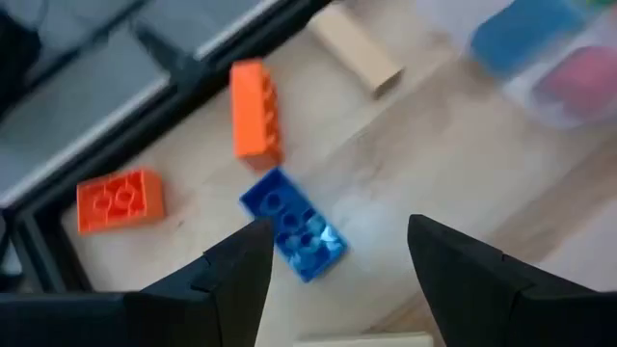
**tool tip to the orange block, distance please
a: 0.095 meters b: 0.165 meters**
b

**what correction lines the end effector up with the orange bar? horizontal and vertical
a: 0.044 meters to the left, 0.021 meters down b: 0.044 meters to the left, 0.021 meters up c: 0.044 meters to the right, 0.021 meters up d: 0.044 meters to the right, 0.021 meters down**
b

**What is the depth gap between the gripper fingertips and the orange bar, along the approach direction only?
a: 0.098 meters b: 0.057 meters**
a

